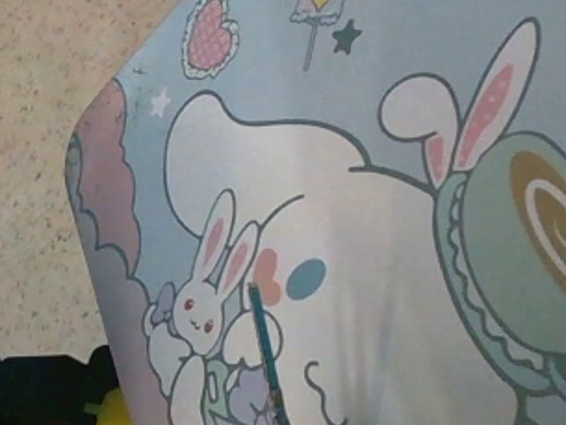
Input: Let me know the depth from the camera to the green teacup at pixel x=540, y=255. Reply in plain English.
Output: The green teacup at pixel x=540, y=255 is at a depth of 9 cm.
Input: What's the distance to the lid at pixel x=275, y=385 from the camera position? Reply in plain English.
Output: The camera is separated from the lid at pixel x=275, y=385 by 11 cm.
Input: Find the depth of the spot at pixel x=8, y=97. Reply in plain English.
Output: The depth of the spot at pixel x=8, y=97 is 36 cm.
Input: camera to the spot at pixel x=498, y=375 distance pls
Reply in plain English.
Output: Measured from the camera, the spot at pixel x=498, y=375 is 9 cm away.
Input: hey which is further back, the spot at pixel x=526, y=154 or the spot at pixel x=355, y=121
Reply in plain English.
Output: Of the spot at pixel x=526, y=154 and the spot at pixel x=355, y=121, the one with the larger depth is the spot at pixel x=355, y=121.
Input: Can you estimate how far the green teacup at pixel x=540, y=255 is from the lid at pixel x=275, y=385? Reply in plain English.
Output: From the lid at pixel x=275, y=385 to the green teacup at pixel x=540, y=255 it is 5 cm.
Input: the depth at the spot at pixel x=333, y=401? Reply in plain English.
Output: In camera coordinates, the spot at pixel x=333, y=401 has a depth of 11 cm.
